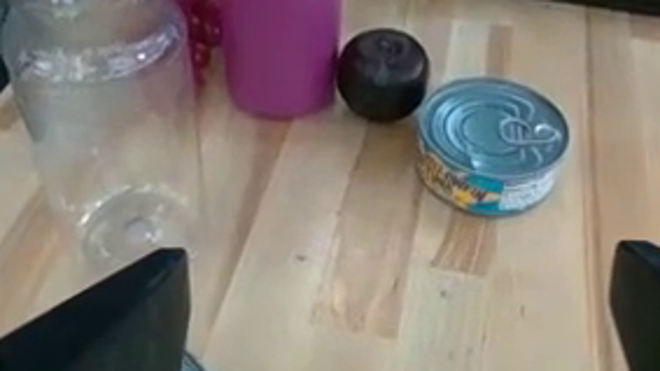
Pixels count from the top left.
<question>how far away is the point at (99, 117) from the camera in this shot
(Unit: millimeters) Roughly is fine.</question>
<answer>301 millimetres.</answer>
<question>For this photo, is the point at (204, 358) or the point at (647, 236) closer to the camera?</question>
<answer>The point at (204, 358).</answer>
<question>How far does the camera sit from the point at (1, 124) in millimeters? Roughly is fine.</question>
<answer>464 millimetres.</answer>
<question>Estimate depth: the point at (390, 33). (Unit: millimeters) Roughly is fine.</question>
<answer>458 millimetres.</answer>
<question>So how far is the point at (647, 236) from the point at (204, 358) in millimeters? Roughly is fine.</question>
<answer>246 millimetres.</answer>
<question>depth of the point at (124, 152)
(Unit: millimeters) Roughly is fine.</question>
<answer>319 millimetres.</answer>
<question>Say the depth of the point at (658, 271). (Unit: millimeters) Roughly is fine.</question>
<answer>93 millimetres.</answer>
